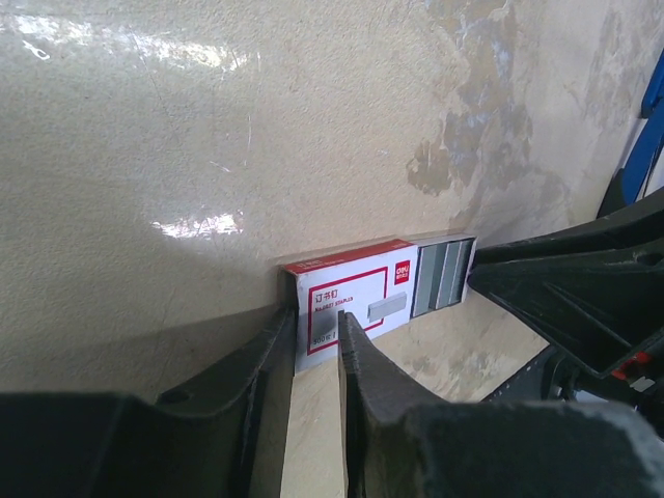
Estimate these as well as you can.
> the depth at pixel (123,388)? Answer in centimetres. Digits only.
11.6
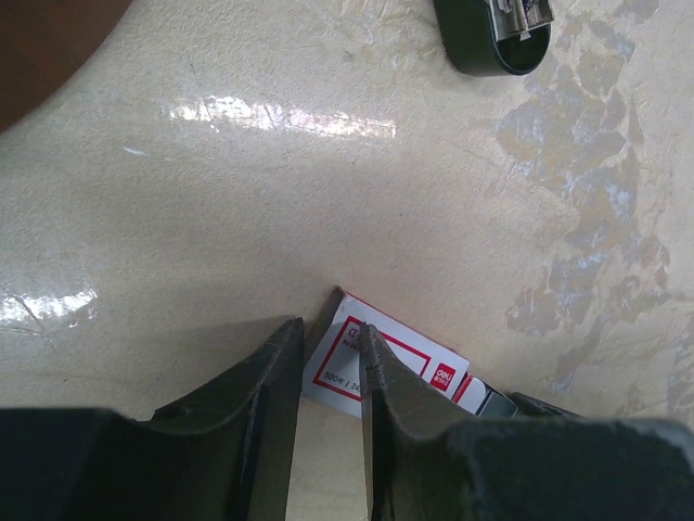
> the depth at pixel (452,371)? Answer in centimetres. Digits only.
17.4
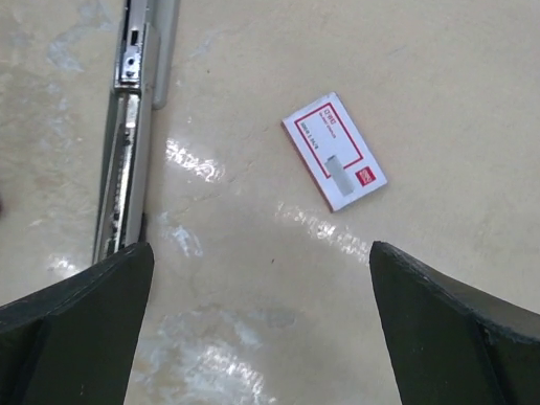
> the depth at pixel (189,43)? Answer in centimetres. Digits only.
28.2
